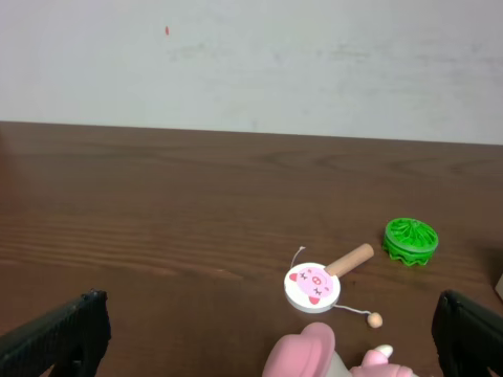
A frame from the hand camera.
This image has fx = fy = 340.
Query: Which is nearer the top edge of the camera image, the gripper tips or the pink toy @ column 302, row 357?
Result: The gripper tips.
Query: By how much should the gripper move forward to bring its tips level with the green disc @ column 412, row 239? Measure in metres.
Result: 0.214 metres.
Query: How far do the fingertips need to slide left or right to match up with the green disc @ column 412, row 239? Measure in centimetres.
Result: Right: 14.6 centimetres.
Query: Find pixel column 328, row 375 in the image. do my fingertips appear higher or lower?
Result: Higher.
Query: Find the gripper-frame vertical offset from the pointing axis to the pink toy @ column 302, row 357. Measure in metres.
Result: Down: 0.106 metres.
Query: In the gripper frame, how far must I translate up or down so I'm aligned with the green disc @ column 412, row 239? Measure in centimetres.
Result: Down: 12.3 centimetres.
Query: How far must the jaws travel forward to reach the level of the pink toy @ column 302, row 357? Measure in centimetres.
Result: 6.6 centimetres.
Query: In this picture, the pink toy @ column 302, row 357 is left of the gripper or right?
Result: Right.
